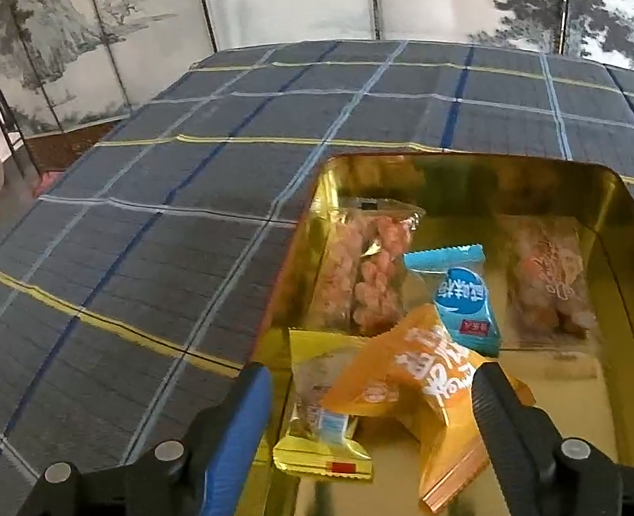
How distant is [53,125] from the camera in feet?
5.271

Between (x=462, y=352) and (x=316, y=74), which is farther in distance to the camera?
(x=316, y=74)

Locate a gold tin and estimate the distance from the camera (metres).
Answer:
(591, 410), 0.146 metres

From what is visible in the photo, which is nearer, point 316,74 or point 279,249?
point 279,249

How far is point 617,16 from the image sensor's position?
26.53 inches

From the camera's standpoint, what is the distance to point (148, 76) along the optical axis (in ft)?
4.228

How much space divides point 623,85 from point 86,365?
64.4 centimetres

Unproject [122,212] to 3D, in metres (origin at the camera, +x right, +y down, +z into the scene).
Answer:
(-0.175, -0.040, 0.331)

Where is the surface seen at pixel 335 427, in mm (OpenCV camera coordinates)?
(6, 65, 147)

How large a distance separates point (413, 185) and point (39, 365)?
10.84 inches

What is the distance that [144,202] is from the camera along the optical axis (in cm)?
33.5

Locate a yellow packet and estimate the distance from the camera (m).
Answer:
[317,431], 0.149 m

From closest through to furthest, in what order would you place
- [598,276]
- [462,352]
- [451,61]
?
[462,352]
[598,276]
[451,61]

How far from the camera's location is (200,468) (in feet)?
0.229

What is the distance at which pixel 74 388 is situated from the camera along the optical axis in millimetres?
207

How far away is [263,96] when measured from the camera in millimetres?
461

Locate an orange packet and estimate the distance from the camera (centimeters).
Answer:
(427, 391), 13.0 centimeters

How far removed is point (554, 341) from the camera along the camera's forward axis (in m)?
0.171

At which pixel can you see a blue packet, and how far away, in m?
[463,305], 0.177 m

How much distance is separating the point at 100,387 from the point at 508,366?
0.223 metres

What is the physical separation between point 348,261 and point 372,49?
45.6 centimetres
